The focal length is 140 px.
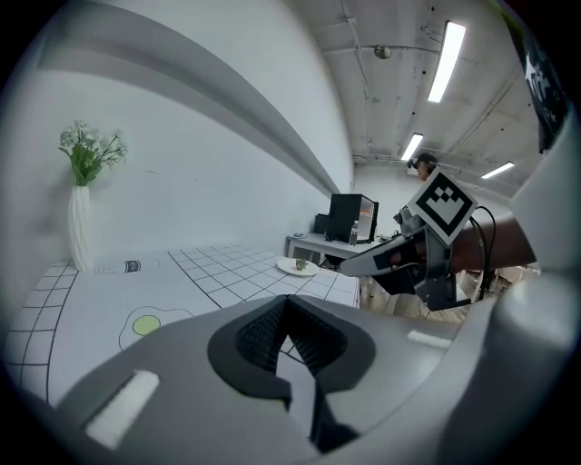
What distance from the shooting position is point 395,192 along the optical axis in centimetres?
398.6

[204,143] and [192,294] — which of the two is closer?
[192,294]

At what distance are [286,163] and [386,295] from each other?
2170mm

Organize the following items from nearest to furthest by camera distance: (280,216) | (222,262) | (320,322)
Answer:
(320,322)
(222,262)
(280,216)

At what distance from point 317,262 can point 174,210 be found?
1.998 metres

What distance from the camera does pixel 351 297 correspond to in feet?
1.053

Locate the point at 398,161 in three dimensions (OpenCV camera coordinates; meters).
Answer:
(3.580, -2.311, 3.530)

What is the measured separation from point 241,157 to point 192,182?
296mm

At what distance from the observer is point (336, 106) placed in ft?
5.285

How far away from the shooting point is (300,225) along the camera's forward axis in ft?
4.663

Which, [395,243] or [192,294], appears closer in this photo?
[395,243]

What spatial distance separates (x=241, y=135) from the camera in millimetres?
593

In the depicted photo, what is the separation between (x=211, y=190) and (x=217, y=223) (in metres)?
0.155

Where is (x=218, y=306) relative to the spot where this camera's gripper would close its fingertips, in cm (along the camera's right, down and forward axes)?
(-14.5, 9.1, 11.5)

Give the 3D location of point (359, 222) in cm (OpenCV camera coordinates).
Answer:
(71.8, -8.4, 132.5)

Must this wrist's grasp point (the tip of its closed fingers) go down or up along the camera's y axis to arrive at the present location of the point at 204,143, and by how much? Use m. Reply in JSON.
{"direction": "up", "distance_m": 0.414}

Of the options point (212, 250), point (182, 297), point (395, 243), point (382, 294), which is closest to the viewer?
point (395, 243)

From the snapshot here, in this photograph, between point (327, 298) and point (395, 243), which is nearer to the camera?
point (395, 243)

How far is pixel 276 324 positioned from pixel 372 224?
1.678 meters

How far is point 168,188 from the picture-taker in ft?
1.234

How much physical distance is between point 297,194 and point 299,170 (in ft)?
0.750

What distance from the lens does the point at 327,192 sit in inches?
84.77

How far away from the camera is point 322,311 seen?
0.081 metres

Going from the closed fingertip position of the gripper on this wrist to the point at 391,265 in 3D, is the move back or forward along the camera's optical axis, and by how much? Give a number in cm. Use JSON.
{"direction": "forward", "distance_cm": 3.0}

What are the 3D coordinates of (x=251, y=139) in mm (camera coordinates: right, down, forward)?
(-216, -505, 655)

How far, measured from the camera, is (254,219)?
813 millimetres

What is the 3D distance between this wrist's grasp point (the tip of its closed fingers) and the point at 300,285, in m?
0.272
